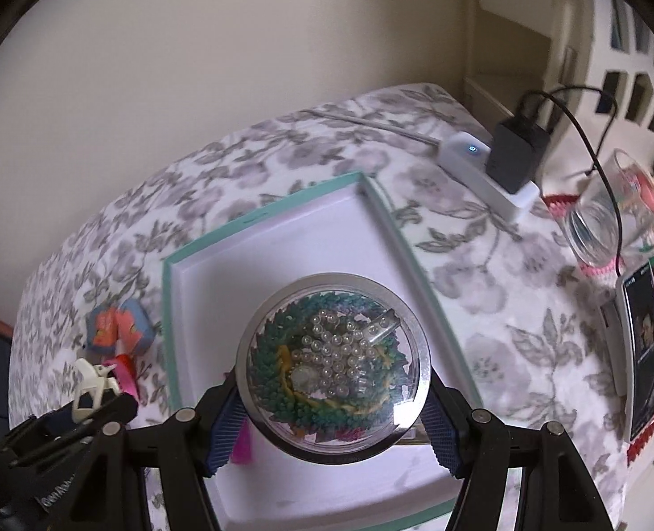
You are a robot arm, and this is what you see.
measured depth of pixel column 334, row 126 ... 354 mm
pixel column 506, row 350 z distance from camera ... 178 mm
camera-to-pixel column 520, row 243 distance ... 217 mm
